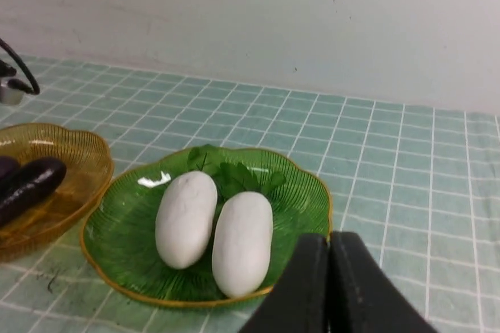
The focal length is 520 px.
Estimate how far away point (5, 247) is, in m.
0.517
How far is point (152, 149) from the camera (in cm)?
72.2
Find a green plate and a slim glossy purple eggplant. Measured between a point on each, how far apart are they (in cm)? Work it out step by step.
Green plate: at (116, 234), depth ≈ 55.1 cm
Slim glossy purple eggplant: at (33, 182), depth ≈ 59.4 cm
Offset across the image ≈ 12.2 cm
Depth offset = 59.4 - 55.1 = 4.3 cm
Straight-line distance = sqrt(offset across the image^2 + depth offset^2) = sqrt(12.2^2 + 4.3^2) = 12.9 cm
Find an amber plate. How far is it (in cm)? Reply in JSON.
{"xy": [30, 141], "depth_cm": 66.9}
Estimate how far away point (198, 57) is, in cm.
92.2
